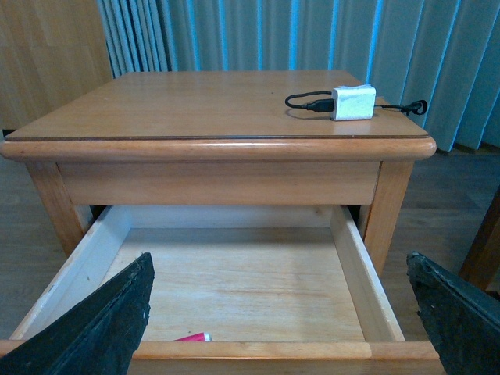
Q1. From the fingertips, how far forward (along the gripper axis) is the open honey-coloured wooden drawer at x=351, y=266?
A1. 218 mm

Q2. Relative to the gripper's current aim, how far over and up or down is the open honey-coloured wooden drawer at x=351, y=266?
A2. right: 120 mm, down: 209 mm

